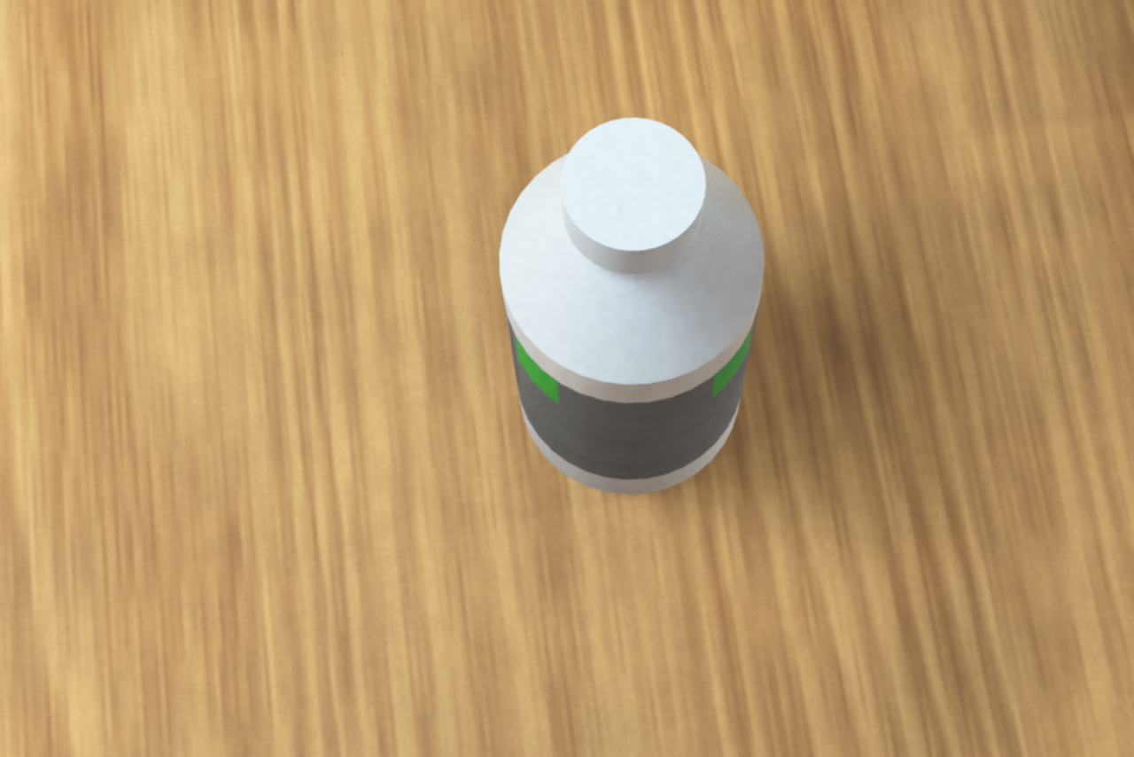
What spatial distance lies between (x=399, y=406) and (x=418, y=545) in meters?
0.040

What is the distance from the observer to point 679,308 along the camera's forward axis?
1.357 feet

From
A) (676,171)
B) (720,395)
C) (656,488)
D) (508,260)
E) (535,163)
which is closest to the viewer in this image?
(676,171)

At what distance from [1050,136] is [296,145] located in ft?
0.706

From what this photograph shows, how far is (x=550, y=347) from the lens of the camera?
425 millimetres

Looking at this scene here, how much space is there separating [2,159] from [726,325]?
0.240 meters

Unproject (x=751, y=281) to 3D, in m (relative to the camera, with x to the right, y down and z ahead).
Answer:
(0.041, -0.022, 0.427)

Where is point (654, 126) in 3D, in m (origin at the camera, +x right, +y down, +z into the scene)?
(0.018, -0.053, 0.399)

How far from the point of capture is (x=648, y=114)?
548 mm

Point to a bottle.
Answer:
(631,307)

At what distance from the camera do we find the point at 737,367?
1.490 feet

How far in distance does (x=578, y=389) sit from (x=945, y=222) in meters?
0.151

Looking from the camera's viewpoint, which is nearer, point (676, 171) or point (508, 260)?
point (676, 171)

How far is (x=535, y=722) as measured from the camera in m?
0.494

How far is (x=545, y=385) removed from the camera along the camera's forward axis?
0.449 m

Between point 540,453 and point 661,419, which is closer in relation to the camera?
point 661,419

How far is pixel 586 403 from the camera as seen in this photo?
44.3 centimetres

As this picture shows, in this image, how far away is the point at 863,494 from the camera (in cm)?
51.1
